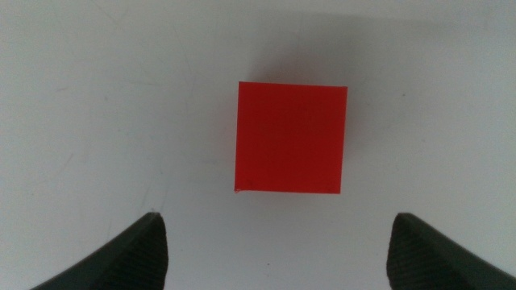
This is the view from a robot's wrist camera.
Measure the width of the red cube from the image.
4.9 centimetres.
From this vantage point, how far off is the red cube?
16.8 centimetres.
